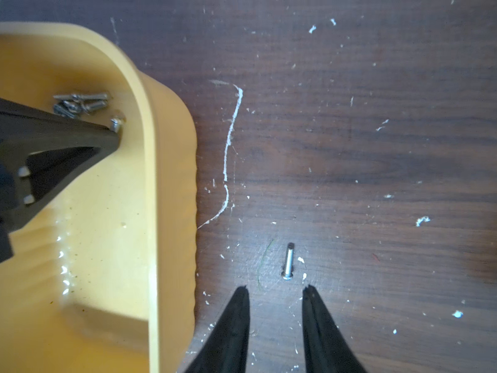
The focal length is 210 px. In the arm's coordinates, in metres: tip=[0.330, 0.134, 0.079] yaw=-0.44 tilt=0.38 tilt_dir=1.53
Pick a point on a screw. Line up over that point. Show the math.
Screw: at (287, 275)
Where the gripper would land: (286, 240)
Gap right in the image ≈ 0.002 m
Gap up in the image ≈ -0.028 m
Image right, in the arm's axes = (cos(yaw), sin(yaw)) = (cos(-0.44), sin(-0.44)) = (0.905, -0.426)
Image up, in the arm's axes = (-sin(yaw), cos(yaw)) = (0.426, 0.905)
Move = gap right × image right + gap up × image up = 0.002 × (0.905, -0.426) + (-0.028) × (0.426, 0.905) = (-0.010, -0.026) m
Target = tip + move = (0.330, 0.134) + (-0.010, -0.026) = (0.320, 0.108) m
Length of the move = √((-0.010)² + (-0.026)²) = 0.028 m
Already lined up (within 0.02 m)? 0.028 ≥ 0.02, so no
